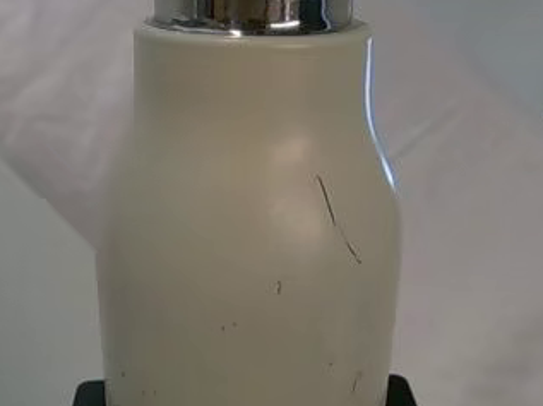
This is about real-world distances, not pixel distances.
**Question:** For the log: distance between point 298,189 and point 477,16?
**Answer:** 69.9 cm

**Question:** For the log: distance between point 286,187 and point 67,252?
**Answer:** 42.7 cm

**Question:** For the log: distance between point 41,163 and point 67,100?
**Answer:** 6.5 cm

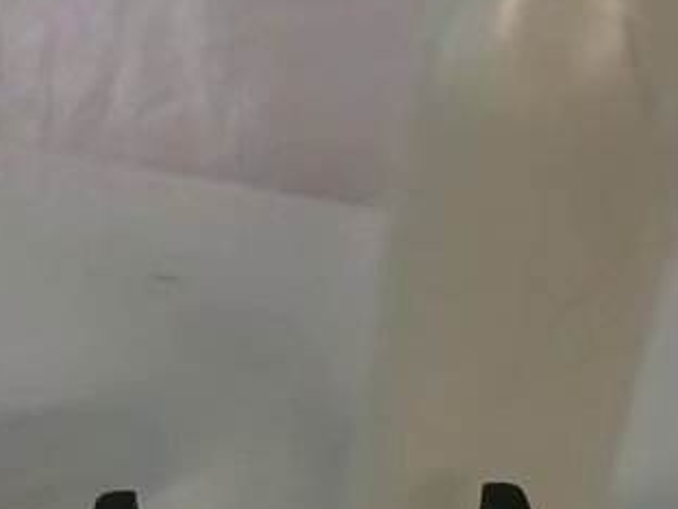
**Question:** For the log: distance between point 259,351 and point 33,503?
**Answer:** 13.5 cm

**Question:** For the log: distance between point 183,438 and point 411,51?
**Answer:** 35.8 cm

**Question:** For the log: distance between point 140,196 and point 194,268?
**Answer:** 12.3 cm

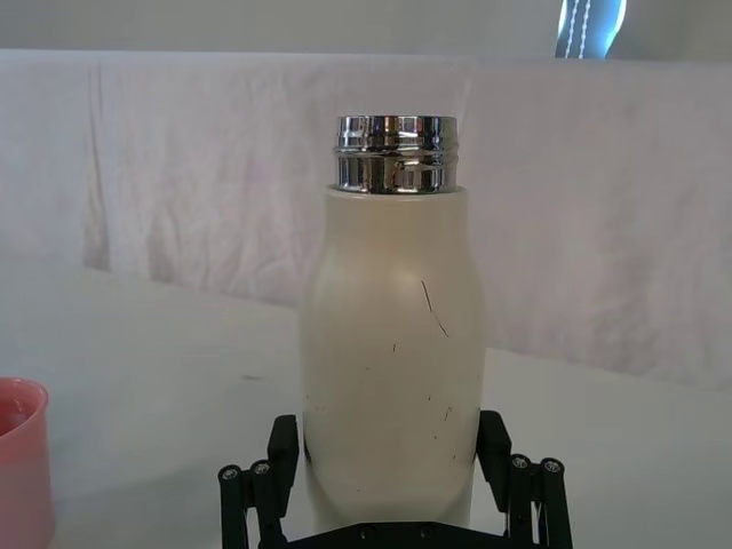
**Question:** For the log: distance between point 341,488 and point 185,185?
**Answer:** 59.6 cm

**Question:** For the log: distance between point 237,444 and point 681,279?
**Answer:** 47.2 cm

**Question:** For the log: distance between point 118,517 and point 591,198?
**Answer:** 50.2 cm

